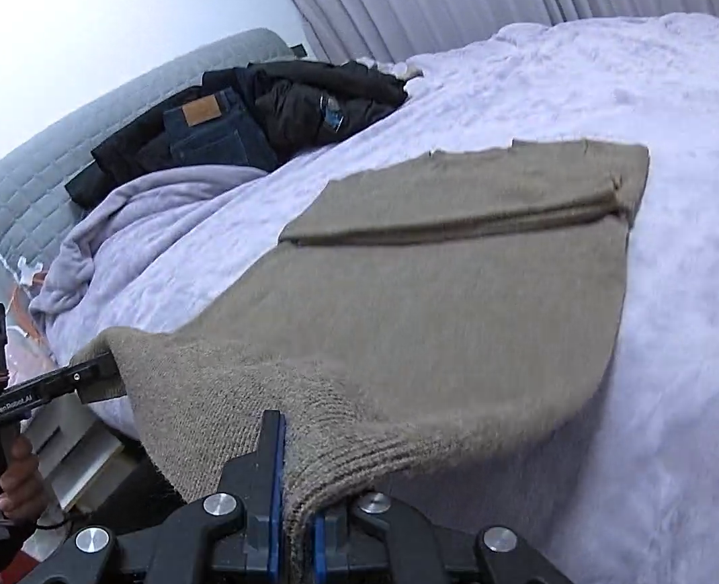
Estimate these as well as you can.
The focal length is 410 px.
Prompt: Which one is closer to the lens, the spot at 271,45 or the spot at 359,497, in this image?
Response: spot at 359,497

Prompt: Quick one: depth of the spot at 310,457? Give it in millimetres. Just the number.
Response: 96

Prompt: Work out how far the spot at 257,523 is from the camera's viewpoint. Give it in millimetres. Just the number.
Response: 74

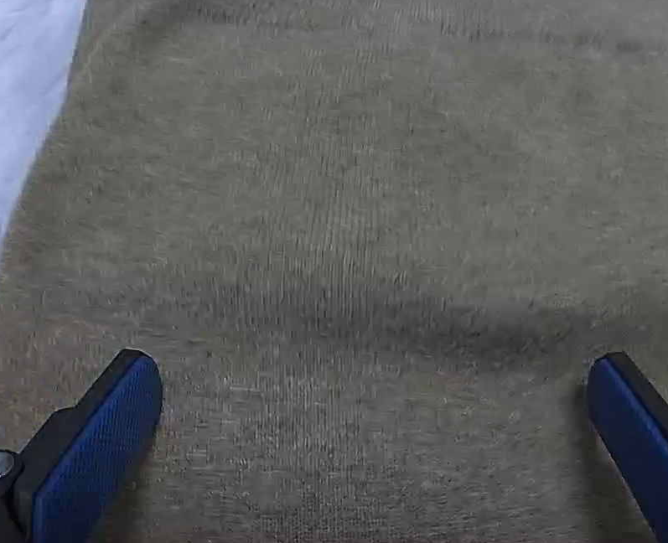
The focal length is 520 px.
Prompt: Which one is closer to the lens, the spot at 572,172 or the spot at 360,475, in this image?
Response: spot at 360,475

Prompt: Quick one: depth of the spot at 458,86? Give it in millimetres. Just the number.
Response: 155

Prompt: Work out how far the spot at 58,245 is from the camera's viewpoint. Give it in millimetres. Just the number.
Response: 129

